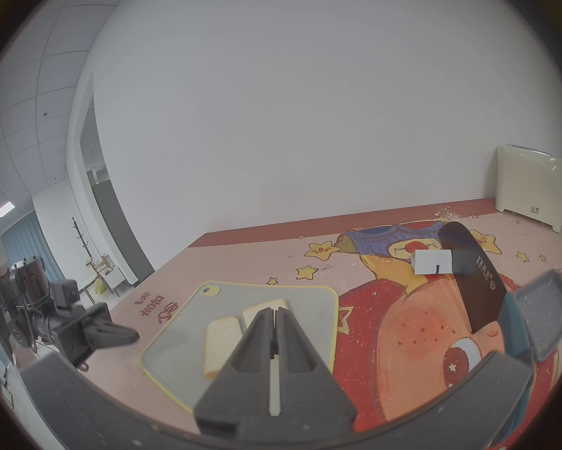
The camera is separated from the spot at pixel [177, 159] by 19.9 inches.
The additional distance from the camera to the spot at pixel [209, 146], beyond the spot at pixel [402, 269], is 10.1 inches.
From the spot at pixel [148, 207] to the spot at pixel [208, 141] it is 23.0 inches.
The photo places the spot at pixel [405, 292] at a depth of 6.2 inches.
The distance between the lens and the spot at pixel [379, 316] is 5.7 inches.
